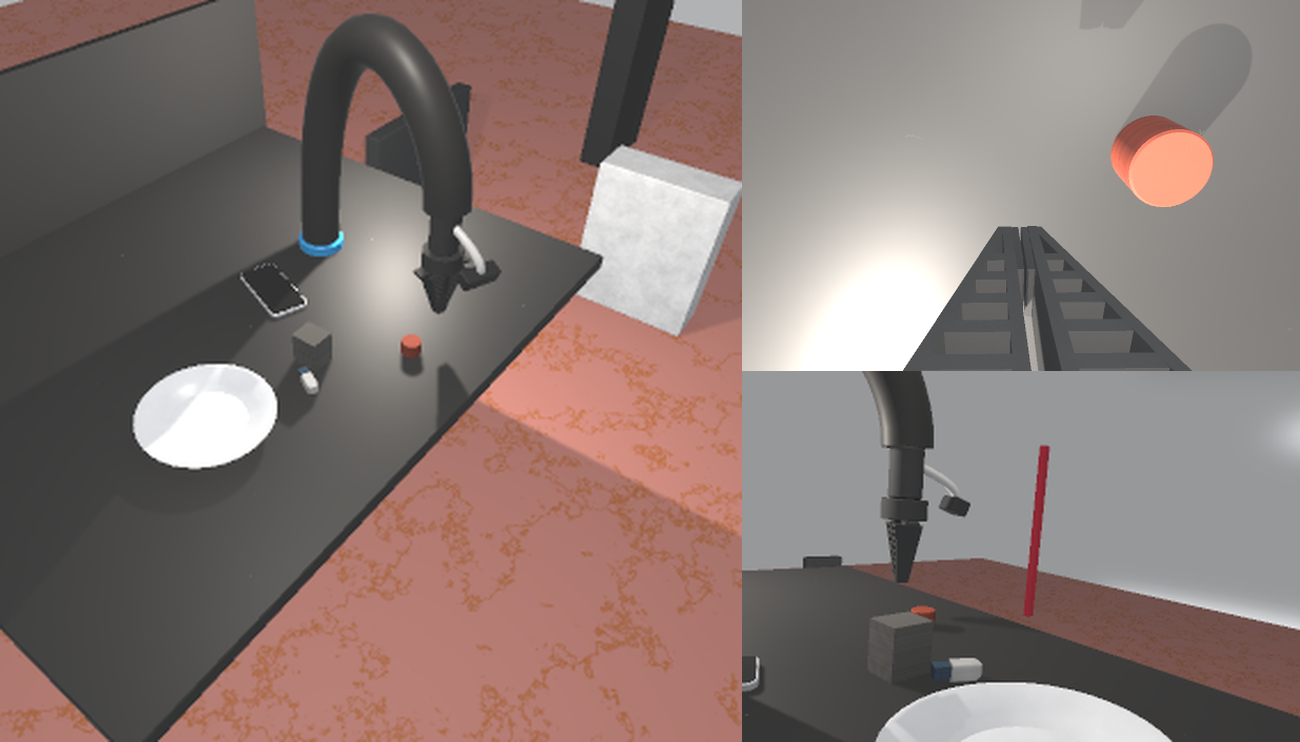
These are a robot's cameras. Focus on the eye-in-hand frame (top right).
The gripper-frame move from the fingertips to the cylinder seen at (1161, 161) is 59 millimetres to the right, 22 millimetres up and 27 millimetres forward.
